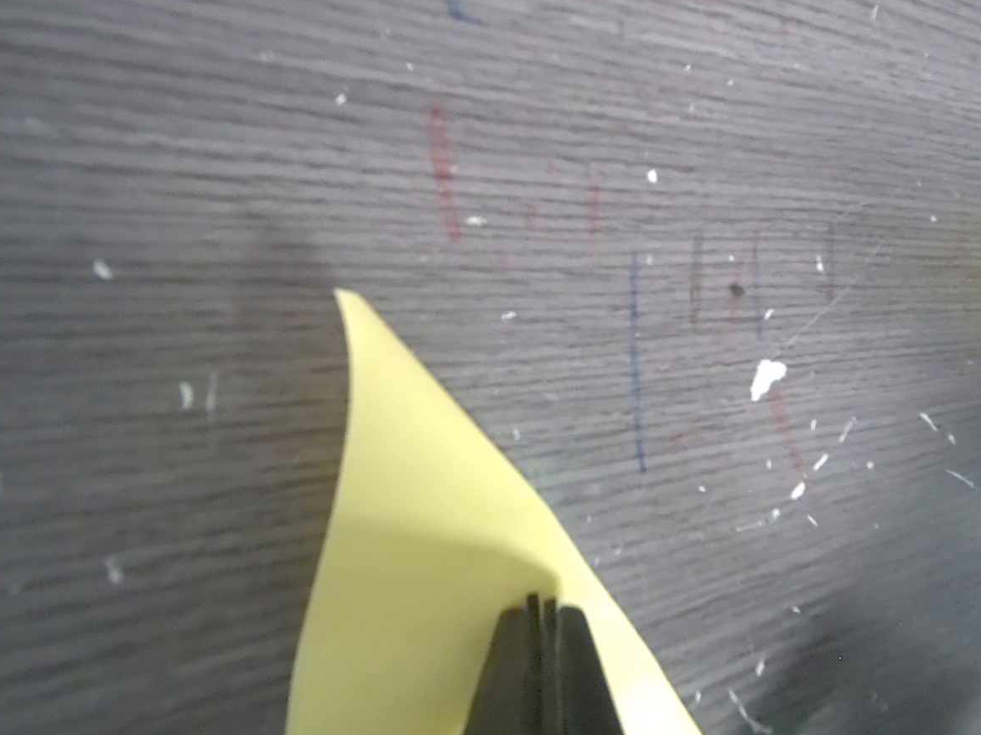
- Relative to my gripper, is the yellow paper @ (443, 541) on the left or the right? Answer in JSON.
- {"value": "left"}
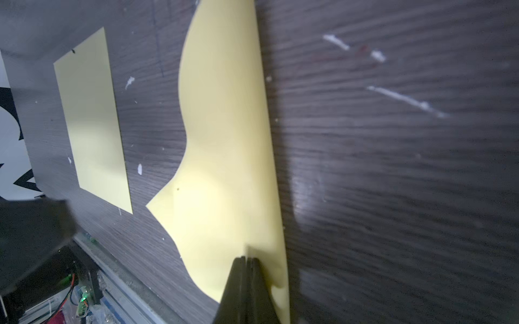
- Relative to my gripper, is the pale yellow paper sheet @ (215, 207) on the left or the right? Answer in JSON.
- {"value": "left"}
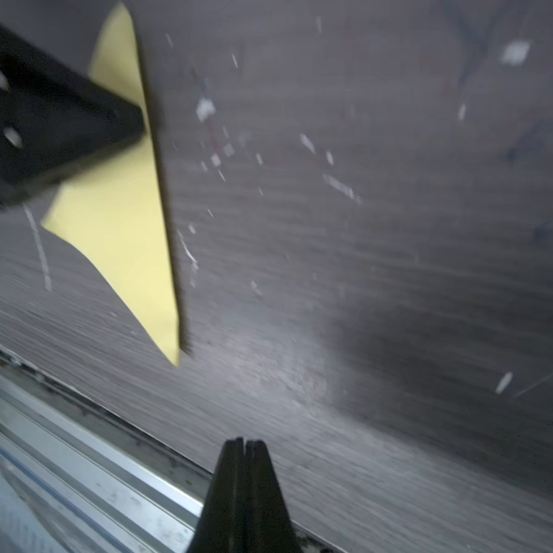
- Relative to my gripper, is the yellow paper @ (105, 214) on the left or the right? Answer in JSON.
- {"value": "left"}
